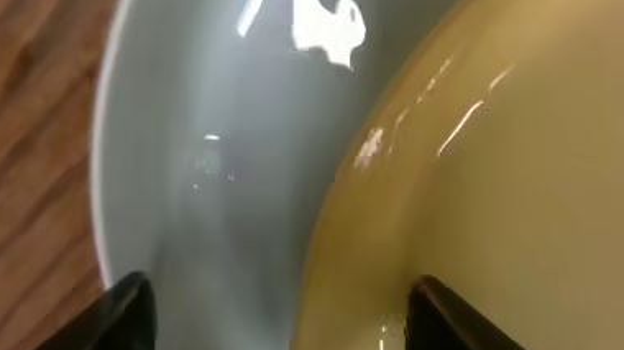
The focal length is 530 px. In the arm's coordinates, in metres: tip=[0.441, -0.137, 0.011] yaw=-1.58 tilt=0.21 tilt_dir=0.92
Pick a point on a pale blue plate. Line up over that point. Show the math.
Pale blue plate: pixel (234, 143)
Where the gripper would land: (291, 249)
Error right in the picture ≈ -0.012 m
Error up in the picture ≈ 0.023 m
Picture right, in the arm's axes = (cos(yaw), sin(yaw)) = (cos(-1.58), sin(-1.58)) = (-0.009, -1.000)
Picture up, in the arm's axes = (-sin(yaw), cos(yaw)) = (1.000, -0.009)
Move = error right * picture right + error up * picture up = -0.012 * (-0.009, -1.000) + 0.023 * (1.000, -0.009) = (0.023, 0.012) m
Target = tip + move = (0.441, -0.137) + (0.023, 0.012) = (0.464, -0.125) m
Distance to move = sqrt(0.023^2 + 0.012^2) = 0.026 m
Lined up before moving (within 0.02 m)? 0.026 >= 0.02, so no
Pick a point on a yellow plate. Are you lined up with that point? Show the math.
Yellow plate: pixel (611, 176)
Where the gripper would land: (291, 249)
Error right in the picture ≈ 0.057 m
Error up in the picture ≈ 0.024 m
Picture right, in the arm's axes = (cos(yaw), sin(yaw)) = (cos(-1.58), sin(-1.58)) = (-0.009, -1.000)
Picture up, in the arm's axes = (-sin(yaw), cos(yaw)) = (1.000, -0.009)
Move = error right * picture right + error up * picture up = 0.057 * (-0.009, -1.000) + 0.024 * (1.000, -0.009) = (0.023, -0.057) m
Target = tip + move = (0.441, -0.137) + (0.023, -0.057) = (0.464, -0.194) m
Distance to move = sqrt(0.023^2 + (-0.057)^2) = 0.061 m
Lined up (within 0.02 m)? 0.061 >= 0.02, so no
